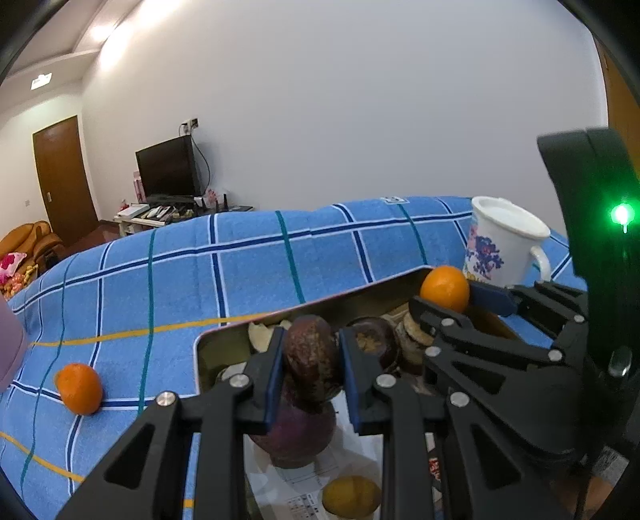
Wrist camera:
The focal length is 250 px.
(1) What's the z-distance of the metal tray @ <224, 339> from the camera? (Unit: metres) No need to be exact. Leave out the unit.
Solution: 0.15
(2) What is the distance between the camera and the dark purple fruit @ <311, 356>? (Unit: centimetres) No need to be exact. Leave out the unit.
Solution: 9
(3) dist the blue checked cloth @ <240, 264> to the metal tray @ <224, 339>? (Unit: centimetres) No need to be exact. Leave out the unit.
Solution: 11
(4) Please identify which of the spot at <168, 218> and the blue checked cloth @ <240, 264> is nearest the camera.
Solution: blue checked cloth @ <240, 264>
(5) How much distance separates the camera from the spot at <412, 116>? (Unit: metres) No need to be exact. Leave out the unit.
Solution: 0.86
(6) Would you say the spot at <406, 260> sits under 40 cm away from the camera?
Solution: yes
